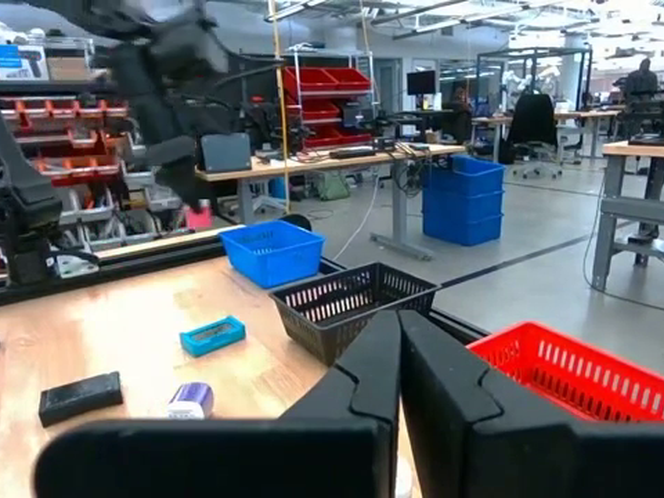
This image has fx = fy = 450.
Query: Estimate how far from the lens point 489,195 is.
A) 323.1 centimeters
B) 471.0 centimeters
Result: A)
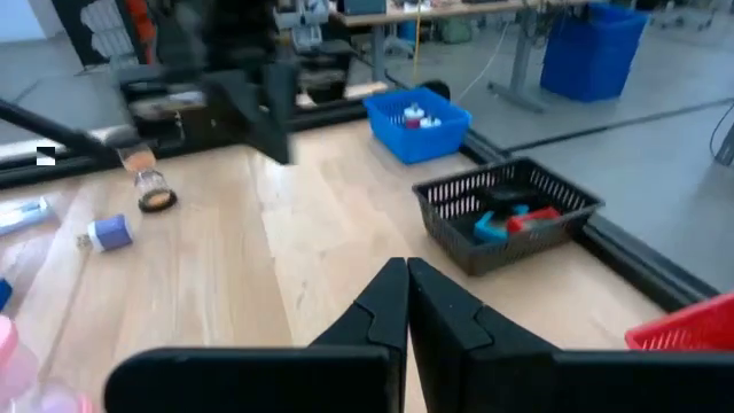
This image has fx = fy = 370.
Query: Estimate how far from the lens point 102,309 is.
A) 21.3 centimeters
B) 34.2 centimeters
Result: B)
